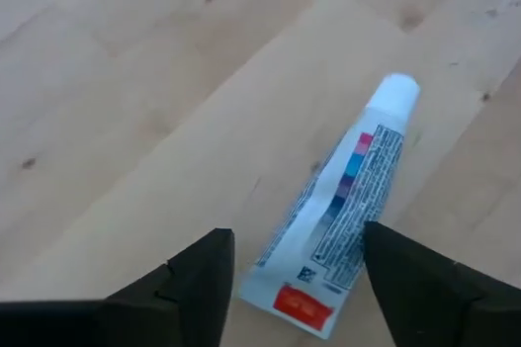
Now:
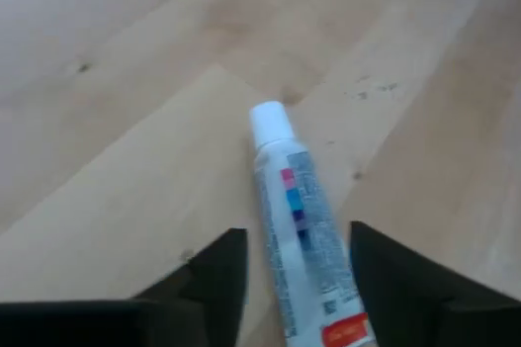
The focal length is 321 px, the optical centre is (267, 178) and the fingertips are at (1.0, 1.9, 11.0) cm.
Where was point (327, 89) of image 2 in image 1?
[451, 8]
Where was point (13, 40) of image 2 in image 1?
out of view
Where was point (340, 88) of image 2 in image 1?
[466, 7]
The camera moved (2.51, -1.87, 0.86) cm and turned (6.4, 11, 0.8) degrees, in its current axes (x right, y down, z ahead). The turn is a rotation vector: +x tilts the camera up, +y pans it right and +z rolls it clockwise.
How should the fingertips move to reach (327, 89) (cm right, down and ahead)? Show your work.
In image 1: (451, 8)
Lens distortion: small
Corrected for the turn = (451, 8) rotated by (-6.4, -11, -0.8) degrees = (368, 61)
Parallax in x = 368 - 327 = 41 px
Pixels from centre = 368 - 267 = 101 px
Depth = (focal length * move right - pixels from centre * move ahead) / parallax = (321 * 2.51 - 101 * 0.86) / 41 = (805.71 - 86.86) / 41 = 718.85 / 41 = 17.5 cm
Right of the camera = (x - centre x) * depth / focal length = (327 - 267) * 17.5 / 321 = 3.3 cm
Down from the camera = (y - centre y) * depth / focal length = (89 - 178) * 17.5 / 321 = -4.9 cm
Offset = (right, down, depth) - fingertips = (3.3, -4.9, 17.5) - (1.0, 1.9, 11.0) = (2.3, -6.8, 6.5) cm
Would the fingertips close on that exact spot? no
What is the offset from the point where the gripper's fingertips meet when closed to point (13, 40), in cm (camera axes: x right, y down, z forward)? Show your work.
In image 1: out of view, so can't triangulate
Depth: about 14.9 cm
Right of the camera: about -12.0 cm
Down from the camera: about -6.5 cm
Offset = (right, down, depth) - fingertips = (-12.0, -6.5, 14.9) - (1.0, 1.9, 11.0) = (-13.0, -8.4, 3.9) cm
Would the fingertips close on that exact spot? no
